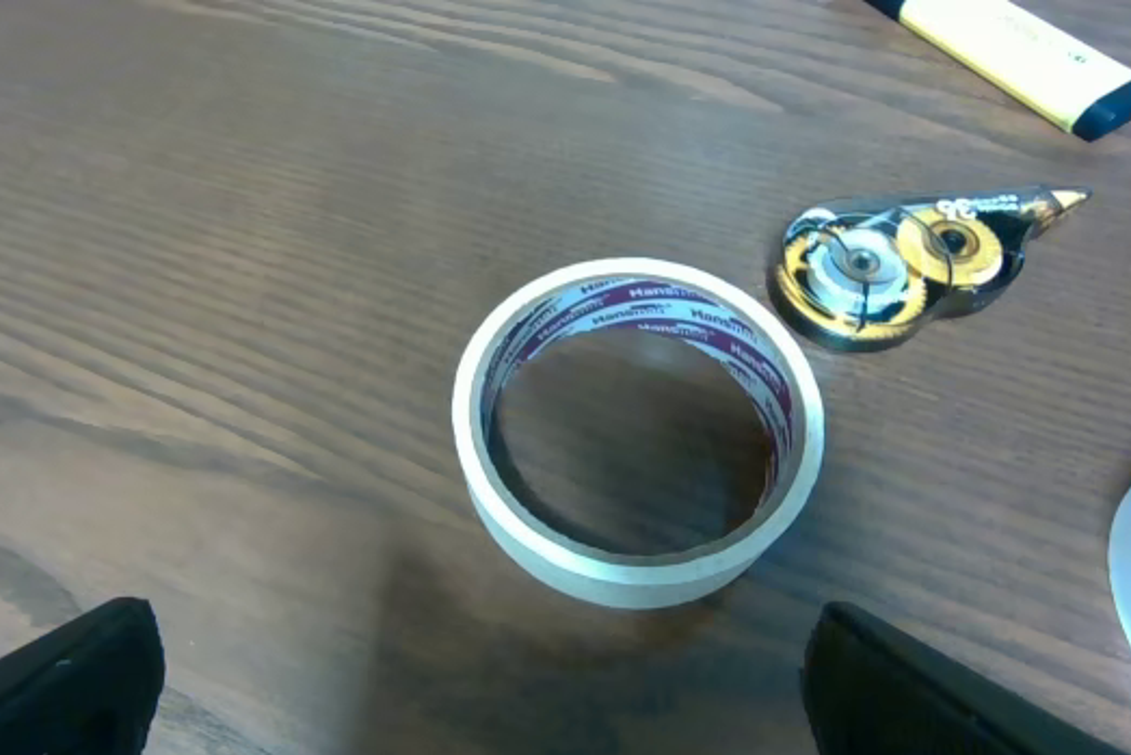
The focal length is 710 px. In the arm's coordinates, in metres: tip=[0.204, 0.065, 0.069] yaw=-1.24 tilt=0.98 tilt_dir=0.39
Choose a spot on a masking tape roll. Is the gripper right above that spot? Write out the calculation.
Masking tape roll: pixel (632, 567)
Where the gripper would land: (499, 703)
Gap right in the image ≈ 0.031 m
Gap up in the image ≈ 0.025 m
Image right, in the arm's axes = (cos(yaw), sin(yaw)) = (cos(-1.24), sin(-1.24)) = (0.325, -0.946)
Image up, in the arm's axes = (-sin(yaw), cos(yaw)) = (0.946, 0.325)
Move = gap right * image right + gap up * image up = 0.031 * (0.325, -0.946) + 0.025 * (0.946, 0.325) = (0.034, -0.021) m
New position = tip + move = (0.204, 0.065) + (0.034, -0.021) = (0.238, 0.044) m
Distance to move = sqrt(0.034^2 + (-0.021)^2) = 0.040 m
Lined up (within 0.02 m)? 0.040 >= 0.02, so no
